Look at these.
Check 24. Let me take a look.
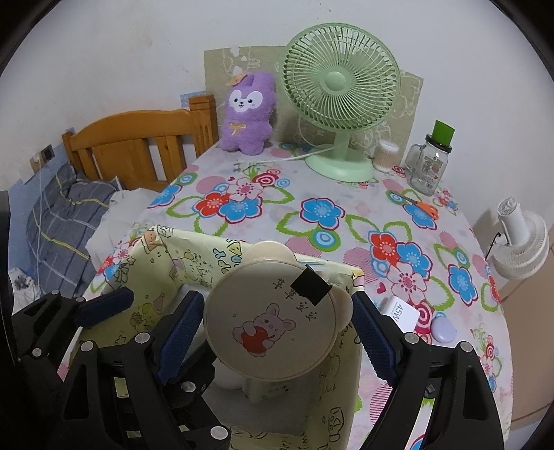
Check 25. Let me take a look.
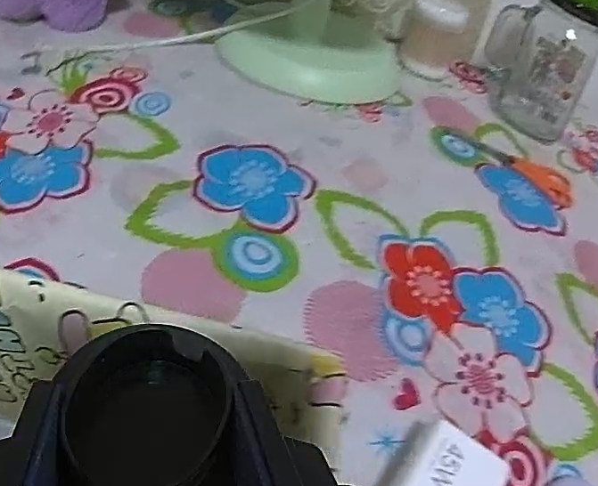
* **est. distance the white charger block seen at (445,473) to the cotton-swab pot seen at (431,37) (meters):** 0.414
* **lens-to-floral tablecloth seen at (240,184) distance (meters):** 0.344
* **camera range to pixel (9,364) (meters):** 0.156
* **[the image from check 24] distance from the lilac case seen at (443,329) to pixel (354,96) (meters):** 0.371
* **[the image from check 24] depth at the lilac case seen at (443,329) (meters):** 0.196
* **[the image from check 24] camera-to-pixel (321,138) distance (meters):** 0.542
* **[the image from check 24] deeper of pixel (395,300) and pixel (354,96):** pixel (354,96)
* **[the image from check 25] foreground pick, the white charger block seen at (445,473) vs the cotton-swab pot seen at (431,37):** white charger block
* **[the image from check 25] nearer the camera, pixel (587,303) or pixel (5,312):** pixel (5,312)
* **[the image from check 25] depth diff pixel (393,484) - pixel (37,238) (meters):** -0.063
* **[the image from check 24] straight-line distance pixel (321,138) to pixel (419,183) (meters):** 0.292
